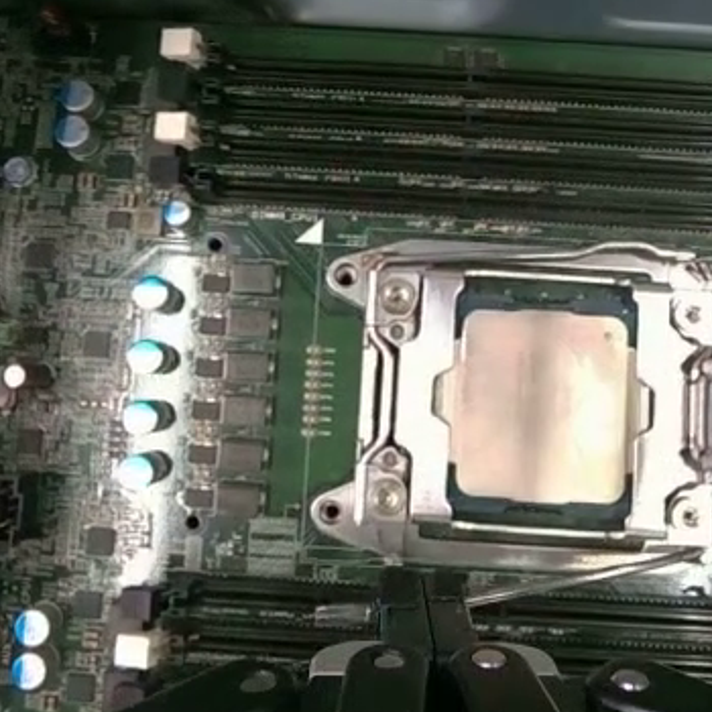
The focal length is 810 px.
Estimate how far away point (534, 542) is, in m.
0.185
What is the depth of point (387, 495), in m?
0.185
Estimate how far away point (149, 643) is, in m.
0.168
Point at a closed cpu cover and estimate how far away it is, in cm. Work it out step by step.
Pixel: (395, 411)
Edges: (529, 571), (538, 252)
Size in pixels = sqrt((538 - 529)^2 + (571 - 252)^2) = 319 px
Actual size ≈ 7.5 cm
Depth = focal length * actual size / size in pixels = 810 * 7.5 / 319 = 19.0 cm
